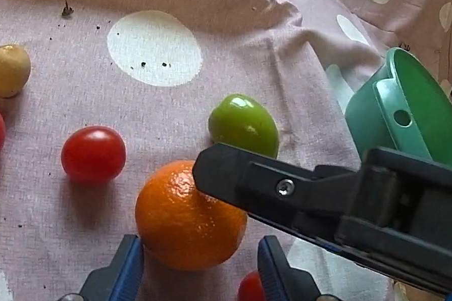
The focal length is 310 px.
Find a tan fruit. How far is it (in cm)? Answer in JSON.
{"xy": [6, 70], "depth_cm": 11.9}
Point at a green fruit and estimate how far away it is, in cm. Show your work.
Location: (244, 124)
Opposite edges: (210, 114), (278, 131)
Apparent size = √((278 - 210)² + (131 - 114)²) = 70 px
Physical size ≈ 3.9 cm
Distance = focal length × physical size / apparent size = 310 × 3.9 / 70 = 17.3 cm
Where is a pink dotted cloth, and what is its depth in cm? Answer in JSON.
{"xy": [53, 2], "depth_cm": 17.0}
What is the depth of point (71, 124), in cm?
14.7
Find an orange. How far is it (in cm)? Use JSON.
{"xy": [190, 217], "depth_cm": 11.3}
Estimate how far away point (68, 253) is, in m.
0.121
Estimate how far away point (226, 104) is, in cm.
16.6
